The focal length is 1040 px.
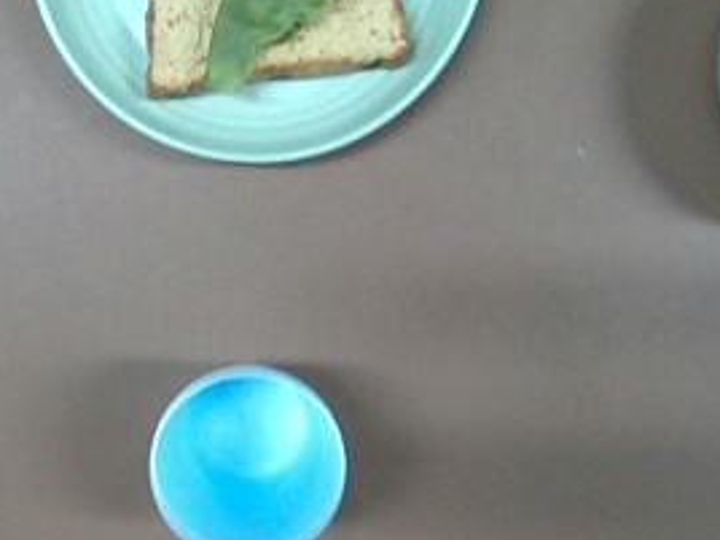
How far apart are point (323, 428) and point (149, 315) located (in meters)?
0.098

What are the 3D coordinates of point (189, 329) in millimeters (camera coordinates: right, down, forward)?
(-80, 28, 481)

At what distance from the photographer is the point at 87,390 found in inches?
18.81

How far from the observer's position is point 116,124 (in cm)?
47.2

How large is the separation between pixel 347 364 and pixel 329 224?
2.58 inches

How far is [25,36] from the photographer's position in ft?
1.528

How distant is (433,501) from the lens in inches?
19.51

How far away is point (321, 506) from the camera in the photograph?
43.2 cm

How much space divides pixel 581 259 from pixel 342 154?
0.392ft

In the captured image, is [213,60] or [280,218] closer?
[213,60]

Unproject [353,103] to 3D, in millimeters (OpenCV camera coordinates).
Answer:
(-5, -74, 473)

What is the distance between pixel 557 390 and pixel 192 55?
0.226 m

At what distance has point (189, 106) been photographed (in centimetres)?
46.8

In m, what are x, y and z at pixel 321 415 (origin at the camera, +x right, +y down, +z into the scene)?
(-0.018, 0.064, 0.456)

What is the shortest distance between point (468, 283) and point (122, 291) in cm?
16.0

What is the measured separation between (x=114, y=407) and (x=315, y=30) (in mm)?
194

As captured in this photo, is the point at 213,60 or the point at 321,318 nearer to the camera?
the point at 213,60

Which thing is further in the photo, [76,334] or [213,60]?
[76,334]

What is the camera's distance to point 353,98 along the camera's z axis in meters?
0.474

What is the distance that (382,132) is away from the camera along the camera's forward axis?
48.3cm

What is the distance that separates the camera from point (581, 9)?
48.8 cm
